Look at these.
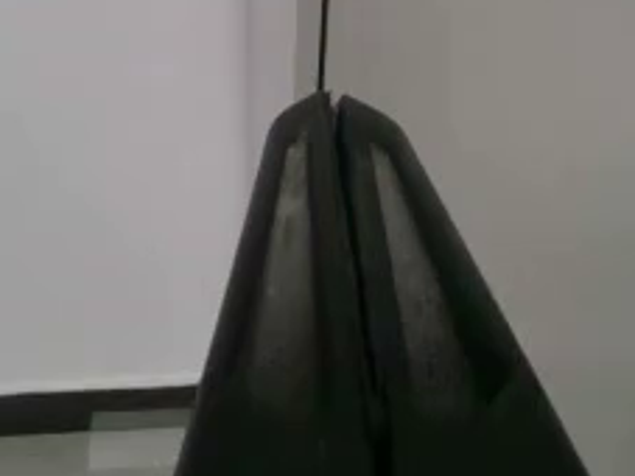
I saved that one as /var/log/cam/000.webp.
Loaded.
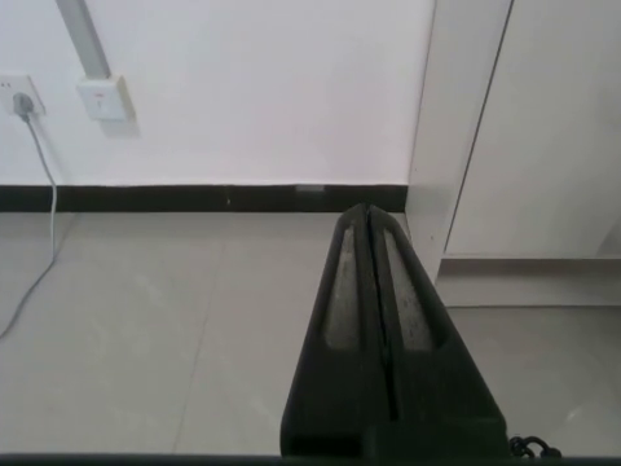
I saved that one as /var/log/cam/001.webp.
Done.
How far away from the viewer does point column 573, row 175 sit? 52.1 centimetres
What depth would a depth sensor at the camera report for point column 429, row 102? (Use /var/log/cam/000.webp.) 34.7 centimetres
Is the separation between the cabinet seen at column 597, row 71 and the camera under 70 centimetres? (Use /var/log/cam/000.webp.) yes
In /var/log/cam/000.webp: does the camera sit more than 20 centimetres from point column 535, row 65 yes
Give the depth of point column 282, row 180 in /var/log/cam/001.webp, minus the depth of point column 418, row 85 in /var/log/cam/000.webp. 49.2 centimetres
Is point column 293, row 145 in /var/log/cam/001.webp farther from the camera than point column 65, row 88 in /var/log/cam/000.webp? yes
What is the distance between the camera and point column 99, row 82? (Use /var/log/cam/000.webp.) 64.1 centimetres
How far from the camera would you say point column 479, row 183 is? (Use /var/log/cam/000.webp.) 38.4 centimetres
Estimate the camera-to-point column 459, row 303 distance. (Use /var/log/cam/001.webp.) 71.2 centimetres
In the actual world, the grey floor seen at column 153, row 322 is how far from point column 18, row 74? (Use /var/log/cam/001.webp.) 46.0 centimetres
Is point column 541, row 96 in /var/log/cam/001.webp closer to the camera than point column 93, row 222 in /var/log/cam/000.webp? yes
